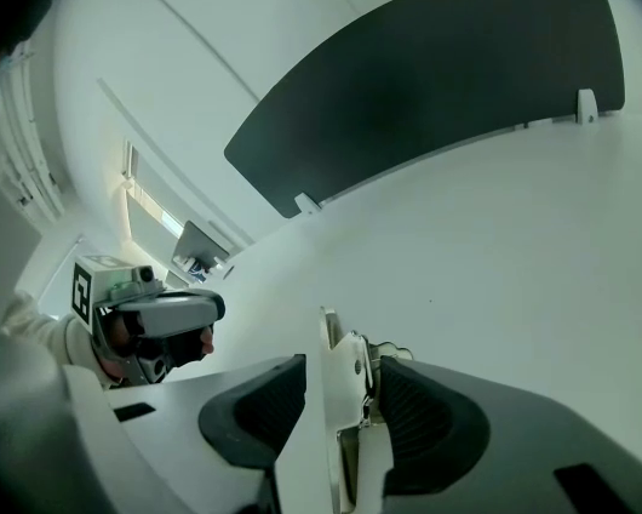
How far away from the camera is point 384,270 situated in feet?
0.672

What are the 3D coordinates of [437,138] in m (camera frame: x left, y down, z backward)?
(-0.196, -0.209, -0.250)

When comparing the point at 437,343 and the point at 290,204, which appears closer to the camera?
the point at 437,343

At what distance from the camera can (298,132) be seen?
0.322 meters

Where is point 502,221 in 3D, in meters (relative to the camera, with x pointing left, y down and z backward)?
(-0.183, -0.040, -0.135)

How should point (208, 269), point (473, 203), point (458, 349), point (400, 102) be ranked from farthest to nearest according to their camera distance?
point (208, 269) → point (400, 102) → point (473, 203) → point (458, 349)

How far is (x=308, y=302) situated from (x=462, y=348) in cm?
20.0

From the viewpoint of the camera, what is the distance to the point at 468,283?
13.1cm

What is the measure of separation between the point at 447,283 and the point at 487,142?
27.4 centimetres

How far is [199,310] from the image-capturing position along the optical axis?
0.151 m

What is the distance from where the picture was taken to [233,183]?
0.620 meters

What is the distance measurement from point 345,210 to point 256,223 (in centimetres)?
49.7

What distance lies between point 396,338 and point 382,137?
32.3cm

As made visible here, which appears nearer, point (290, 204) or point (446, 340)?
point (446, 340)

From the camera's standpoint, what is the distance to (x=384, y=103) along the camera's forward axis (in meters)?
0.240

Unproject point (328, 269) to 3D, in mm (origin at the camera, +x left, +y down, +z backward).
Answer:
(-12, 19, -278)

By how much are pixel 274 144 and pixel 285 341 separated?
14.72 inches

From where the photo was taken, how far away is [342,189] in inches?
15.58

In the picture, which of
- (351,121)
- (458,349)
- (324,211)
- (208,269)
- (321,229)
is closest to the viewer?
(458,349)

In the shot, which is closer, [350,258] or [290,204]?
[350,258]

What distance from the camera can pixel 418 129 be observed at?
251 millimetres

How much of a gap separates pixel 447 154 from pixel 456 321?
0.292 metres

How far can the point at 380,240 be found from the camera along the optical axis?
9.50 inches
